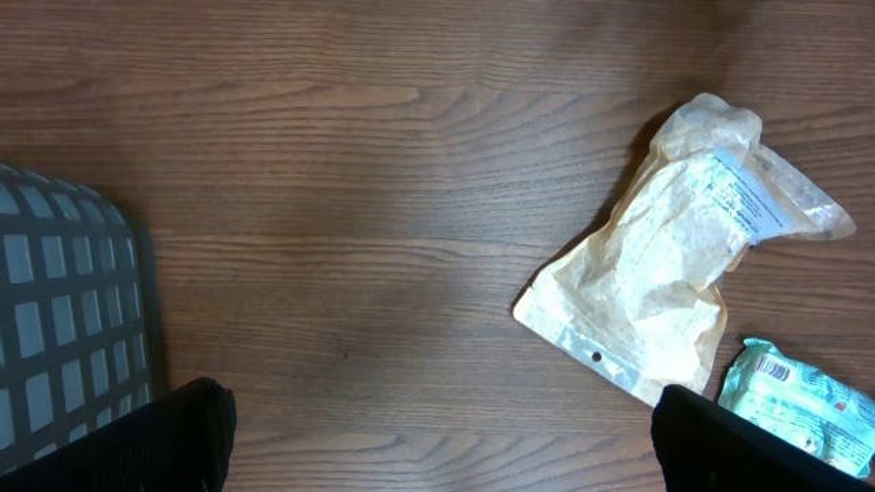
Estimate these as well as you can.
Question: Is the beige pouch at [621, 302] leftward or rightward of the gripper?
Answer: Right, that's it.

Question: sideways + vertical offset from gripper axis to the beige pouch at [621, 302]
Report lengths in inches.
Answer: Move the gripper 5.4 in to the right and 4.4 in down.

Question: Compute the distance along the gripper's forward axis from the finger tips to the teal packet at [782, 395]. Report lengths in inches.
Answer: Around 7.5 in forward.

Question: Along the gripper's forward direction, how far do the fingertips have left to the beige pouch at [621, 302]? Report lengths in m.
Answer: The beige pouch at [621, 302] is 0.209 m ahead.

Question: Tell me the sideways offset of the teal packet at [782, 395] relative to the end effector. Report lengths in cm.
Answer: I'd say 27.2 cm to the right.

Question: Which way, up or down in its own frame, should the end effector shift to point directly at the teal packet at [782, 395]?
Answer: Shift down.

